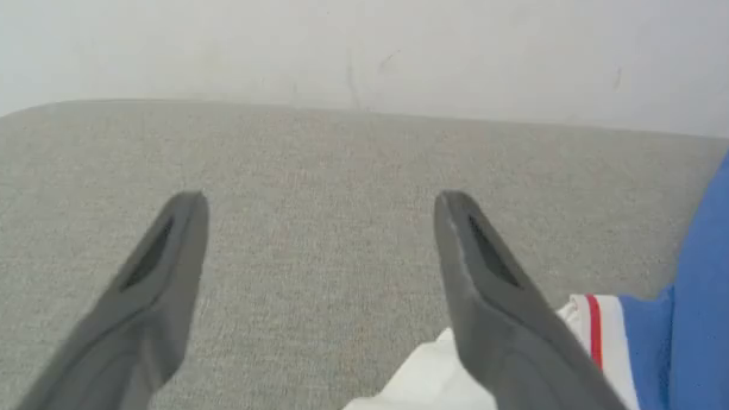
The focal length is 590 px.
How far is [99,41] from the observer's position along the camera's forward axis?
58.9 cm

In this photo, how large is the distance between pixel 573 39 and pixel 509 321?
549mm

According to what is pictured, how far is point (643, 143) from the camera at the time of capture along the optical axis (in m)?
0.45

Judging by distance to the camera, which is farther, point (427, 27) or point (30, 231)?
point (427, 27)

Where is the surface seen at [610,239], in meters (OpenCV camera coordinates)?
(0.130, 0.018, 0.323)

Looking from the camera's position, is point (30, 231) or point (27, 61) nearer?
point (30, 231)

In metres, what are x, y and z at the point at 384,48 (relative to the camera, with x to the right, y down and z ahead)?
(0.021, -0.157, 0.580)

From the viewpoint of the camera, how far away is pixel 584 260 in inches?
12.07

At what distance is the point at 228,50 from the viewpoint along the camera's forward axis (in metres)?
0.59

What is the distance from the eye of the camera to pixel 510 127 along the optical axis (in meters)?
0.46

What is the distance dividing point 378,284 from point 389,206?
6.6 centimetres

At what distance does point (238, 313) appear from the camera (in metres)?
0.27

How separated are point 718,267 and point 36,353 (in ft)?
1.00

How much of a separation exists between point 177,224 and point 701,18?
1.962 ft

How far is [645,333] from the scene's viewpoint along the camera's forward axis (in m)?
0.25

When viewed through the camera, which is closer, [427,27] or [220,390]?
[220,390]

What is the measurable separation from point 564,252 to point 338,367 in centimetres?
13.6

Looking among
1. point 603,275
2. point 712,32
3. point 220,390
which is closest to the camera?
point 220,390

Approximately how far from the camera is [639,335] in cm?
24.9

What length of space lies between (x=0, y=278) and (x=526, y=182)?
0.29m

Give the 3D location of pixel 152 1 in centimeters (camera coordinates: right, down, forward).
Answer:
(-21.0, -20.1, 56.0)

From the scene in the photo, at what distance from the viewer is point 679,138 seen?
458mm

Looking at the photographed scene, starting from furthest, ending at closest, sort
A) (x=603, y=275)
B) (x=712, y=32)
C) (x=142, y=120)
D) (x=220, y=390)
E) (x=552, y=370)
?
(x=712, y=32)
(x=142, y=120)
(x=603, y=275)
(x=220, y=390)
(x=552, y=370)
